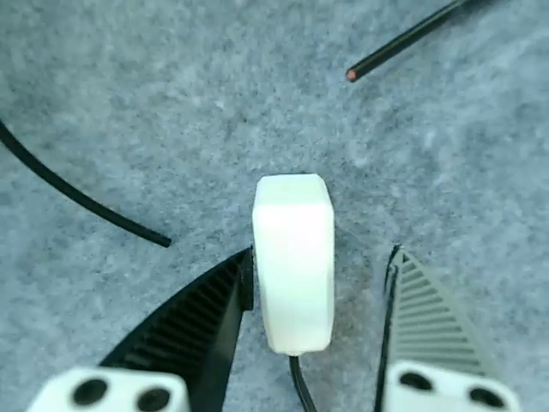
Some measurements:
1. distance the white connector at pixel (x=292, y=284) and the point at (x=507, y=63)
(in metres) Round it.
Looks like 0.09 meters.
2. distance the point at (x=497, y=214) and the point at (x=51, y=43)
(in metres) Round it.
Looks like 0.14 meters.
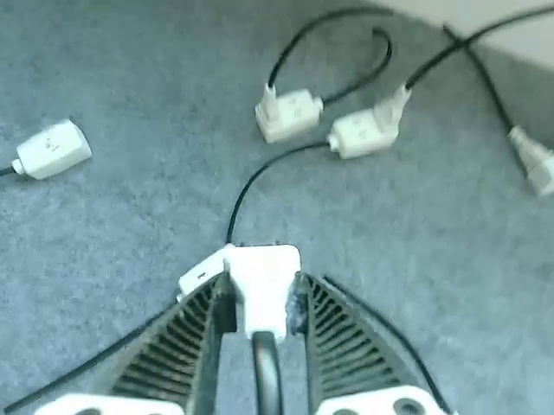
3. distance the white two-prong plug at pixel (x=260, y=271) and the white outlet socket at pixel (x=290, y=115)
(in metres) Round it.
Looks like 0.22 meters.
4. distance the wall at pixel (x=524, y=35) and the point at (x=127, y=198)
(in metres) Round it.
Looks like 0.37 meters.
